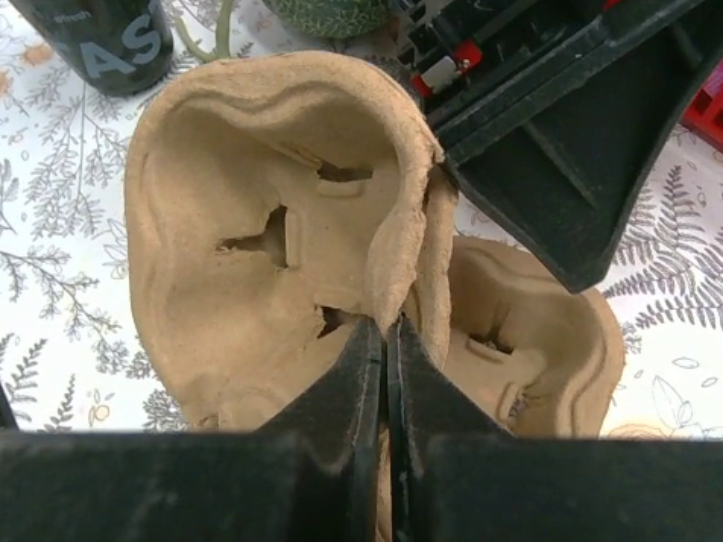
What's the z-distance of pixel 617,96 from the camera? Give it in centimeters. Leave out the unit.
14.7

What's the z-distance of pixel 694,113 from the camera? Give it in centimeters. Leave out the unit.
32.6

What's the z-distance of pixel 189,407 from the camera? Give it in centimeters. Leave out the unit.
18.2

What's the z-distance of pixel 18,25 from the camera? Give it in centimeters. Leave out the unit.
44.0

What's the z-distance of pixel 509,378 from the camera? Give it in centimeters. Leave out the unit.
27.0

What's the z-distance of pixel 684,325 from the camera? Give it in centimeters. Leave out the unit.
29.5

Tell me if pixel 85,84 is nearer to the camera than 18 cm. Answer yes or no.
No.

